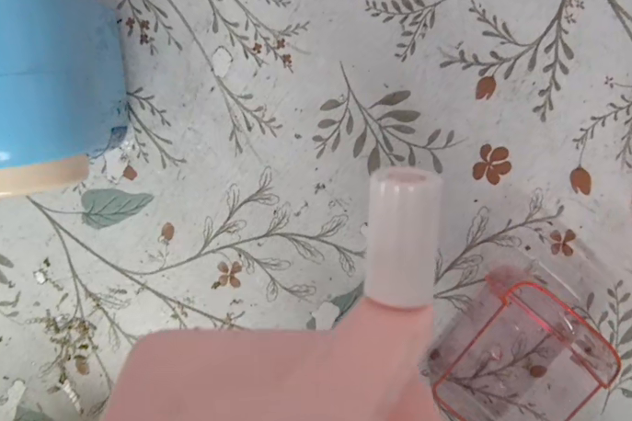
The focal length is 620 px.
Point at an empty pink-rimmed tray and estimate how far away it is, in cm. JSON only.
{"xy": [523, 375], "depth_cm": 27.8}
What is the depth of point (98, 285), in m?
0.28
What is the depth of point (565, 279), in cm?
27.4
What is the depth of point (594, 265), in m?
0.27
